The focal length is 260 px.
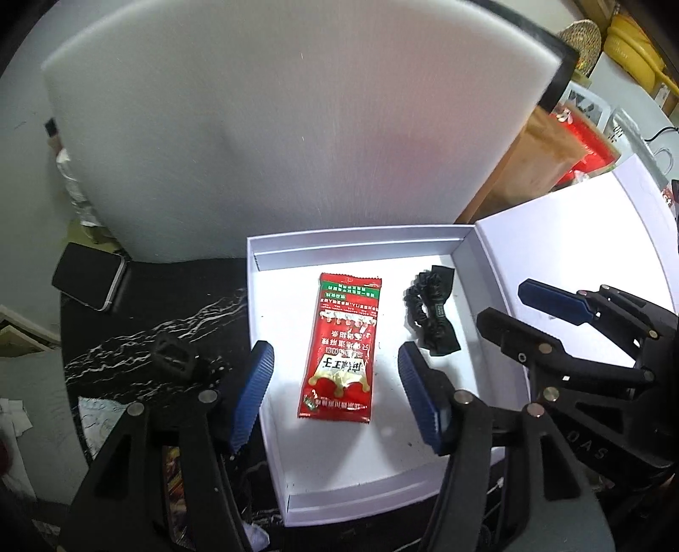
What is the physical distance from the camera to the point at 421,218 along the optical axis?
10.43 inches

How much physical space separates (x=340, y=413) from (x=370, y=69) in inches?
10.21

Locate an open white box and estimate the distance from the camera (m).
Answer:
(360, 231), 0.237 m

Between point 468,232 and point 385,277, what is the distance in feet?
0.337

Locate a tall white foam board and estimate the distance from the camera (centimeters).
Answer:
(275, 127), 15.0 centimeters

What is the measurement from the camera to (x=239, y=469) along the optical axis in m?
0.178

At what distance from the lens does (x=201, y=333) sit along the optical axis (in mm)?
226

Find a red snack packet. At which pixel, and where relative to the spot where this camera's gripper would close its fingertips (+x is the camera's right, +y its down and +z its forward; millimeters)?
(342, 347), offset (4, 27, 103)

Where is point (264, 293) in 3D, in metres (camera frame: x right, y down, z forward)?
(-0.073, 0.013, 0.250)

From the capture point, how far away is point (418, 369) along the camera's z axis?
0.092 metres

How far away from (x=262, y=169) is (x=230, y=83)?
7.4cm

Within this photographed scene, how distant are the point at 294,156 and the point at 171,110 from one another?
0.097 m

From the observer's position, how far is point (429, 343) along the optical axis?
0.239 m

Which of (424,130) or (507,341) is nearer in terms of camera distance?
(507,341)

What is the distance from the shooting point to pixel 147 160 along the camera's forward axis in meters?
0.142

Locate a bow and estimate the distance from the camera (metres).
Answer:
(433,314), 0.240 metres

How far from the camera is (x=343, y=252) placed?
260 mm

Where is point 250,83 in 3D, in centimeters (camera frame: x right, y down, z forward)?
(-5.2, -11.6, 11.8)

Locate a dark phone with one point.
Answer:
[91, 280]

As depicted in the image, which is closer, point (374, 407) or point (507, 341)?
point (507, 341)

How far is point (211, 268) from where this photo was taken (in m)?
0.255

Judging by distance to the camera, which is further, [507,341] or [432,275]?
[432,275]
